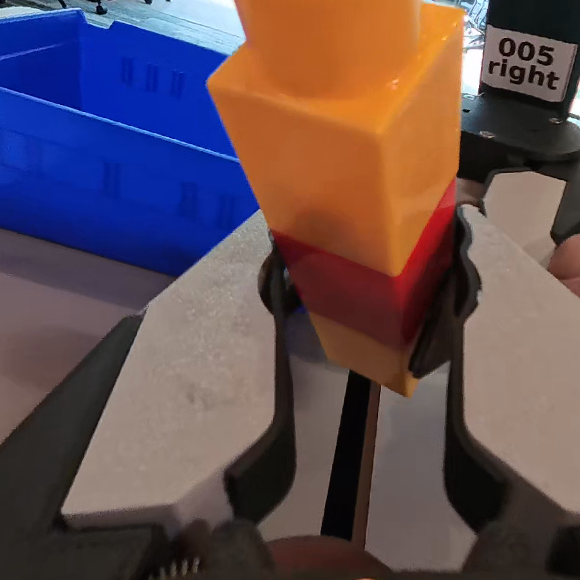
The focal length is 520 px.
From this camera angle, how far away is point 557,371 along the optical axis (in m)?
0.08

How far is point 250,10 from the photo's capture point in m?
0.07

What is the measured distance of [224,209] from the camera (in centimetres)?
31.5

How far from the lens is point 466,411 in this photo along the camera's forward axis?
0.240 feet

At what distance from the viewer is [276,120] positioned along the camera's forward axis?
78 millimetres

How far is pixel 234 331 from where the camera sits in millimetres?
93

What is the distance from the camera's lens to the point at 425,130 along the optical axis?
81mm

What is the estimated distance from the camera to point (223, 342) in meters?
0.09

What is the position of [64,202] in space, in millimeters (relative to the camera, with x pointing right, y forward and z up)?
(-134, 346, 56)

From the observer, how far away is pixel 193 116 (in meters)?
0.50

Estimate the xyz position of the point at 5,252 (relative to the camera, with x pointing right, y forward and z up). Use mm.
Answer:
(-172, 358, 25)
